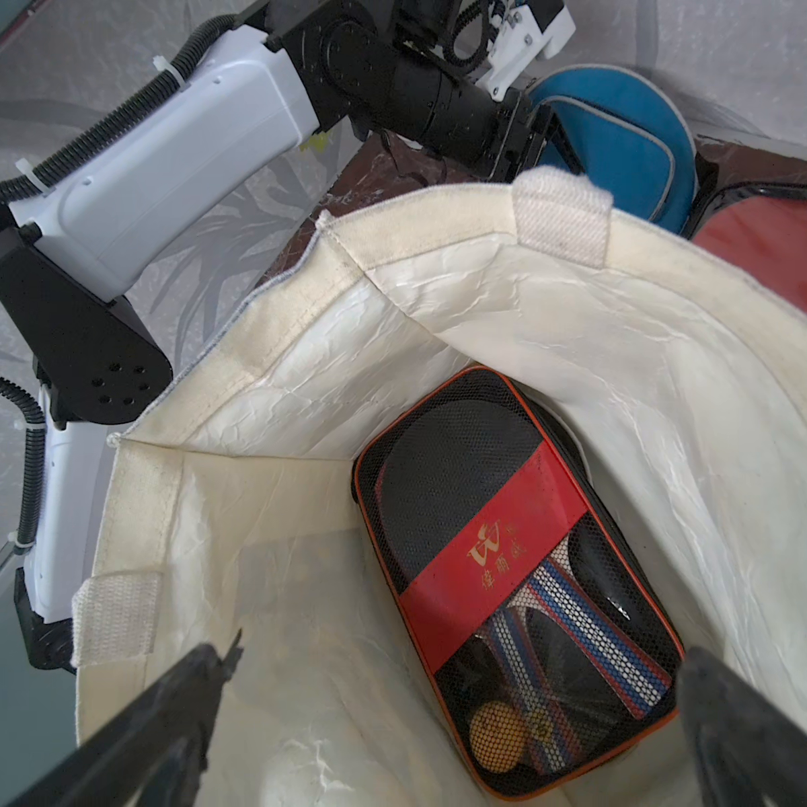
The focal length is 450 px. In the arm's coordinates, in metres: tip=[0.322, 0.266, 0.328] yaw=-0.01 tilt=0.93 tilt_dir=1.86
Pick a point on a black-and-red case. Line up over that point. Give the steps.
Black-and-red case: at (547, 640)
Spot straight below the gripper: (577, 634)
Offset right in the picture ≈ -0.021 m
Offset up in the picture ≈ -0.003 m
Picture right, in the arm's axes = (cos(yaw), sin(yaw)) = (cos(-0.01), sin(-0.01)) = (1.000, -0.010)
Picture up, in the arm's axes = (-sin(yaw), cos(yaw)) = (0.010, 1.000)
Move = offset right · picture right + offset up · picture up = -0.021 · (1.000, -0.010) + (-0.003) · (0.010, 1.000) = (-0.021, -0.003) m
Target = tip + move = (0.322, 0.266) + (-0.021, -0.003) = (0.301, 0.263) m
Distance to move = √((-0.021)² + (-0.003)²) = 0.021 m
Already lined up (within 0.02 m)? 0.021 ≥ 0.02, so no
